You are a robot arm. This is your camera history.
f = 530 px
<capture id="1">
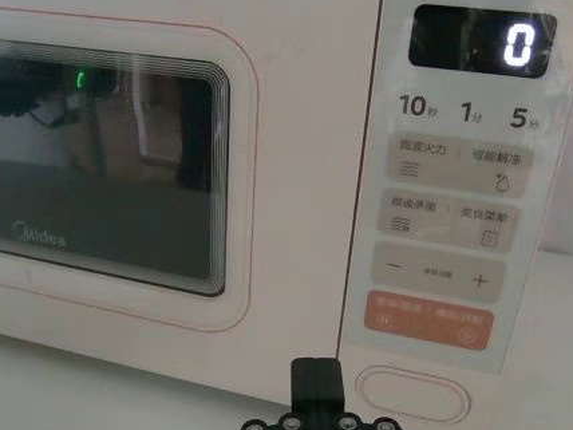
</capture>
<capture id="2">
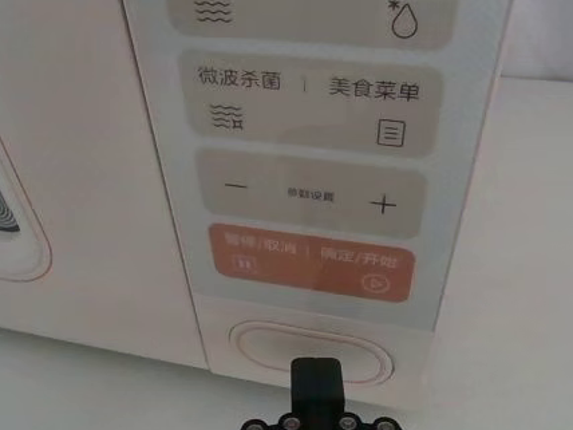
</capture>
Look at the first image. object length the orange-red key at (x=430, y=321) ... 5.9 cm.
